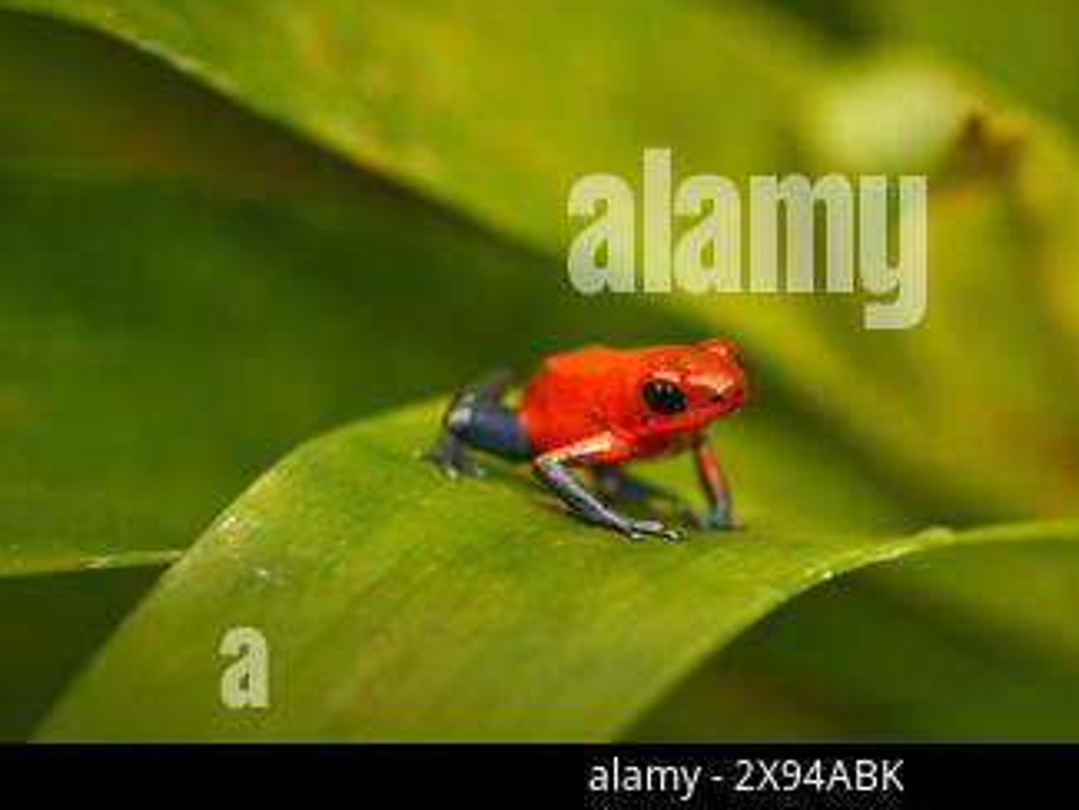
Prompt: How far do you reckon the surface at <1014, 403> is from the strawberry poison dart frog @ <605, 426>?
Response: Somewhere around 2.1 in.

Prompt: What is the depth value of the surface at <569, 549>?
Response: The camera is 7.2 in from the surface at <569, 549>.

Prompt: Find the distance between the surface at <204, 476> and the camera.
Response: 8.2 in.

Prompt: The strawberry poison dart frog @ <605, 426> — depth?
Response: About 7.8 in from the camera.

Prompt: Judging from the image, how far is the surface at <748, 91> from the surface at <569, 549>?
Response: My estimate is 2.9 in.

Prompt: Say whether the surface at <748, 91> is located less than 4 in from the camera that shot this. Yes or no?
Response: No

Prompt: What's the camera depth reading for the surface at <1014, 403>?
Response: Roughly 9.5 in.

